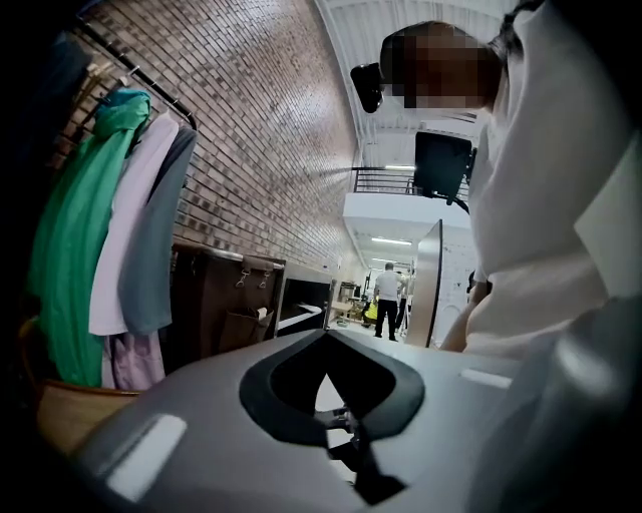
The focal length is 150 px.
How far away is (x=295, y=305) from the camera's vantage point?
1170 millimetres

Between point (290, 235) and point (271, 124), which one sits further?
point (290, 235)

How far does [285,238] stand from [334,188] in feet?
5.53

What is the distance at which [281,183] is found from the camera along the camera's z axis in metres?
1.29

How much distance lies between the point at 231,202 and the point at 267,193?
1.195 ft

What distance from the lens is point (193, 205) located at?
0.63 meters

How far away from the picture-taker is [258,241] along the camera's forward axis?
114.4 cm

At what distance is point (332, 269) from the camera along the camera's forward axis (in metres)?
3.19

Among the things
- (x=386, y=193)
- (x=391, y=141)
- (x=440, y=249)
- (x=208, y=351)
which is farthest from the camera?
(x=391, y=141)

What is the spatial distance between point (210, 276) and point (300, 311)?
767mm

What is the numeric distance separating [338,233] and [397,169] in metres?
2.33

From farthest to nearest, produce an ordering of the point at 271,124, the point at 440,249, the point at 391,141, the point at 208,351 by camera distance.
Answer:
the point at 391,141 → the point at 440,249 → the point at 271,124 → the point at 208,351

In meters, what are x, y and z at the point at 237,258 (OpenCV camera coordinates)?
(-0.255, 0.007, 0.416)

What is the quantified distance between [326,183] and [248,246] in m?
1.75

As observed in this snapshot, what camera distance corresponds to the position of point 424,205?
2668 mm

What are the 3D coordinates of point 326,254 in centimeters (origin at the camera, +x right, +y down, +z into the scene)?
(6.7, -1.3, 268.9)

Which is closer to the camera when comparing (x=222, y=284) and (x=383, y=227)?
(x=222, y=284)

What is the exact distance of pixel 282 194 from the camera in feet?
4.37

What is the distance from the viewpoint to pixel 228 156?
75.3 centimetres

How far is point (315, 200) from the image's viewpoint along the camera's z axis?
2.00 m

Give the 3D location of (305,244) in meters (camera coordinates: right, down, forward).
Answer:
(-0.219, -0.137, 1.898)

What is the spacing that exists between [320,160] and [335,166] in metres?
0.68

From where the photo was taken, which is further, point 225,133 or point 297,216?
point 297,216
